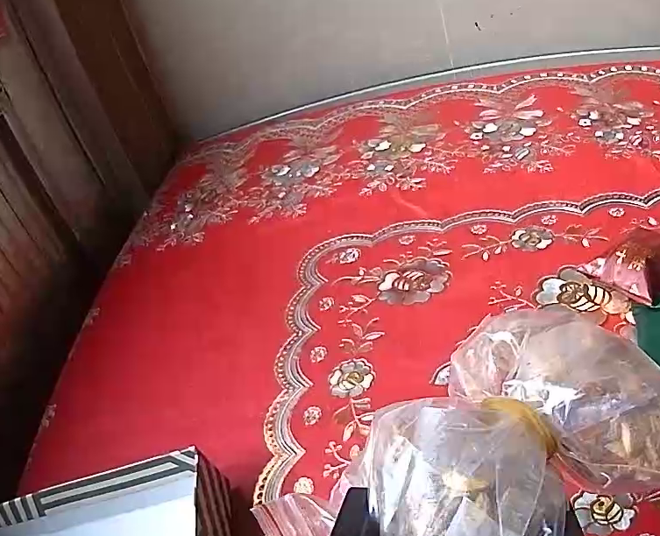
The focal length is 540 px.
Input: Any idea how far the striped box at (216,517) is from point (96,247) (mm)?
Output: 426
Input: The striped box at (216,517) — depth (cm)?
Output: 23.8
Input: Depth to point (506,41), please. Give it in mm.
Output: 621
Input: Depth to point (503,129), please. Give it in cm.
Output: 48.3
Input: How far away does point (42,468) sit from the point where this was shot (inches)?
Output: 13.5
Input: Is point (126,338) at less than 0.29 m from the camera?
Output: No
